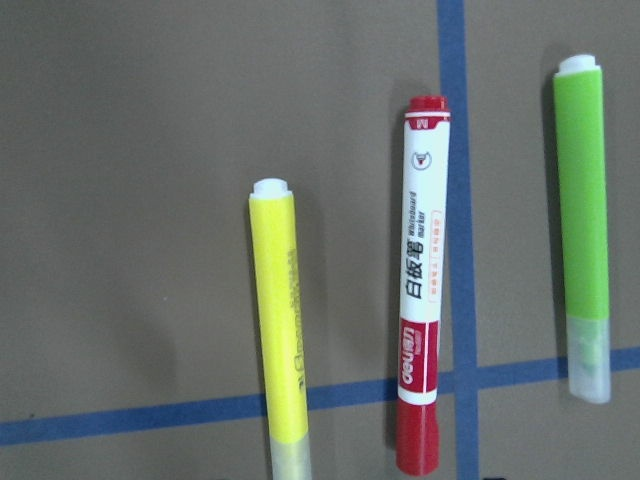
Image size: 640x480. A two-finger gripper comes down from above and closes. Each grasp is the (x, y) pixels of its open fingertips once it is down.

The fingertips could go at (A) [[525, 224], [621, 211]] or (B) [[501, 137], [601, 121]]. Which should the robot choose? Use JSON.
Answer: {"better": "A", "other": "off_balance"}

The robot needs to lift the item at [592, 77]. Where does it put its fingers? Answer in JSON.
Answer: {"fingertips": [[531, 244], [616, 229]]}

